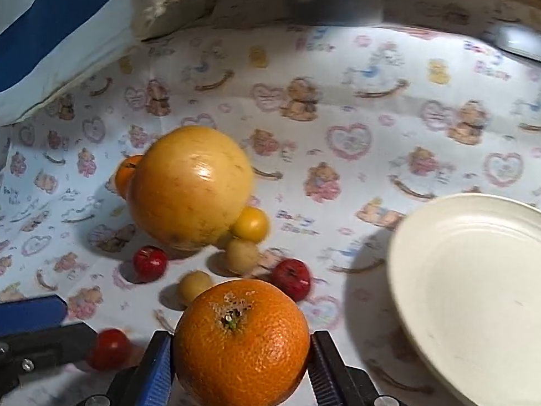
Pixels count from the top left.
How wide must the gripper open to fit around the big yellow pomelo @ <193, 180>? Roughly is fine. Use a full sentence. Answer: For the big yellow pomelo @ <193, 180>, the width is 7 cm.
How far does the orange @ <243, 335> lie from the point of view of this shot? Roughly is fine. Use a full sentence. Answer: Measured from the camera, the orange @ <243, 335> is 10 cm away.
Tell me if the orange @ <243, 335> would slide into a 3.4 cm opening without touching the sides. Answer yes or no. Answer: no
